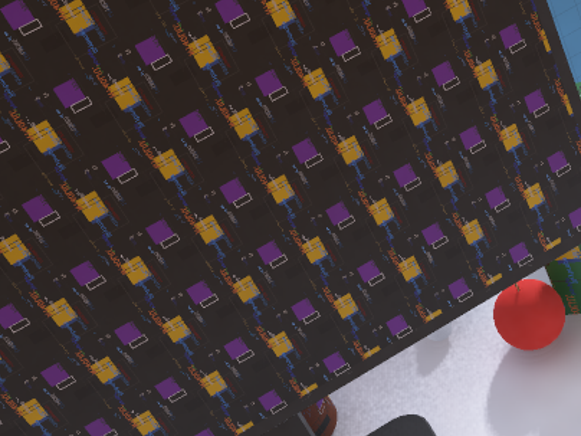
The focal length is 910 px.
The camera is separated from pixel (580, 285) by 787 mm.
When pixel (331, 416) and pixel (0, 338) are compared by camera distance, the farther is pixel (331, 416).
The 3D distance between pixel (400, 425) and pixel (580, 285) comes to 199 mm.
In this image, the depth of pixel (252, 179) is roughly 582 mm.
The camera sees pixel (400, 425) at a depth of 793 mm.
